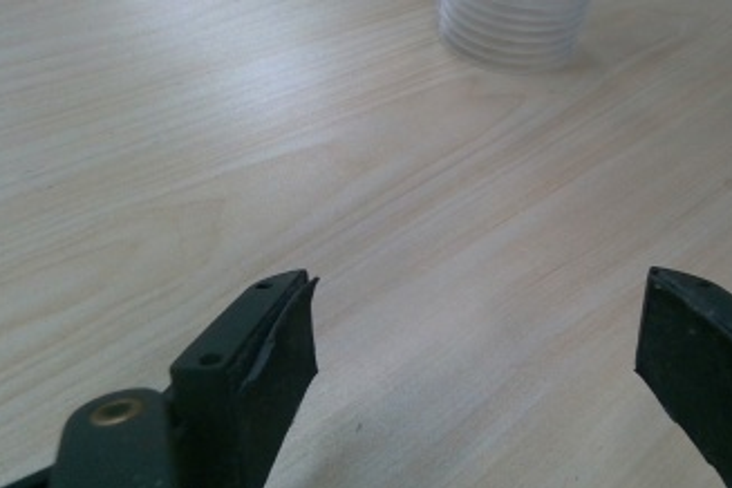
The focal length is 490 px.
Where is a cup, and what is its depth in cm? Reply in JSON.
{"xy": [518, 34], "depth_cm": 21.0}
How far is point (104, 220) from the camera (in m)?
0.16
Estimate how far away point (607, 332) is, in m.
0.15
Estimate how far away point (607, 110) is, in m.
0.22
